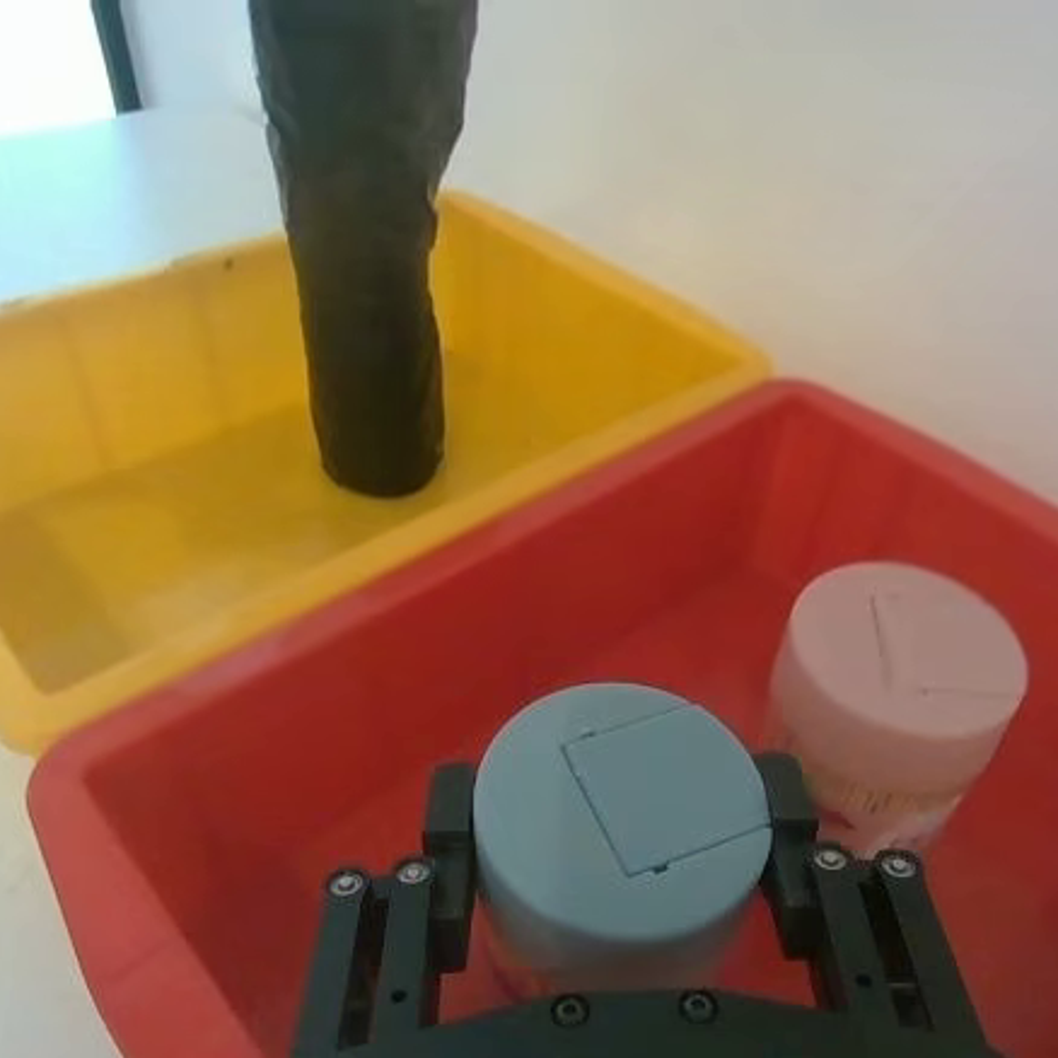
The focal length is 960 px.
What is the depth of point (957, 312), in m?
0.322
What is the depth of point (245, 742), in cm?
21.0
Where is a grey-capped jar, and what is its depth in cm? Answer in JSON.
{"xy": [621, 810], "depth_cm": 16.3}
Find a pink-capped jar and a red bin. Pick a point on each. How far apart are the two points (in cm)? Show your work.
Pink-capped jar: pixel (894, 677), depth ≈ 19.4 cm
Red bin: pixel (235, 931), depth ≈ 22.8 cm
Difference in the image plane ≈ 16.1 cm
Depth difference = 22.8 - 19.4 = 3.4 cm
Straight-line distance = √(difference in the image plane² + depth difference²) = √(16.1² + 3.4²) = 16.5 cm
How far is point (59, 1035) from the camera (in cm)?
21.1
